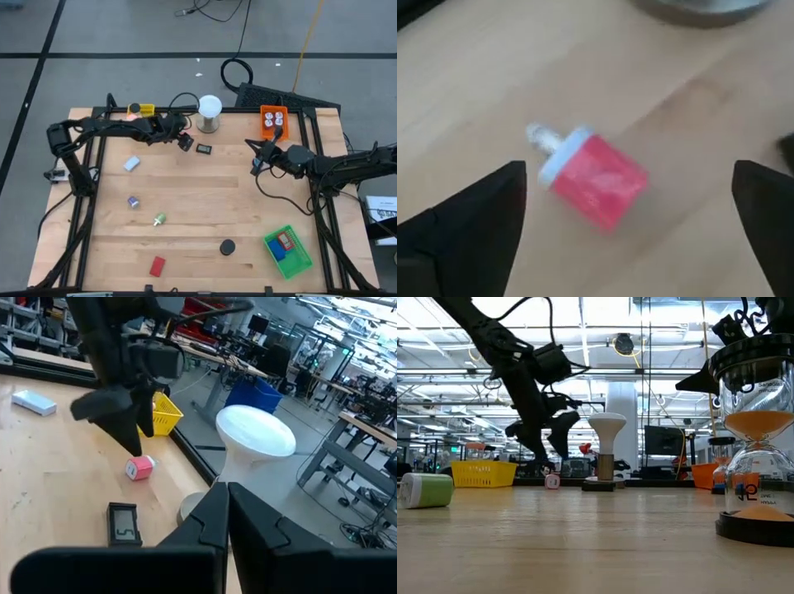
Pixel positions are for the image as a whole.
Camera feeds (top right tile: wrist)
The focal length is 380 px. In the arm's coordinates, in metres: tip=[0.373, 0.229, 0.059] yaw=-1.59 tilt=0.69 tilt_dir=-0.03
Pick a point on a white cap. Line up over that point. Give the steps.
White cap: at (566, 154)
Where the gripper would land: (621, 185)
Gap right in the picture ≈ -0.019 m
Gap up in the picture ≈ 0.012 m
Picture right, in the arm's axes = (cos(yaw), sin(yaw)) = (cos(-1.59), sin(-1.59)) = (-0.019, -1.000)
Picture up, in the arm's axes = (-sin(yaw), cos(yaw)) = (1.000, -0.019)
Move = gap right × picture right + gap up × picture up = -0.019 × (-0.019, -1.000) + 0.012 × (1.000, -0.019) = (0.012, 0.019) m
Target = tip + move = (0.373, 0.229) + (0.012, 0.019) = (0.385, 0.248) m
Length of the move = √(0.012² + 0.019²) = 0.022 m
Lined up already (within 0.02 m)? 0.022 ≥ 0.02, so no
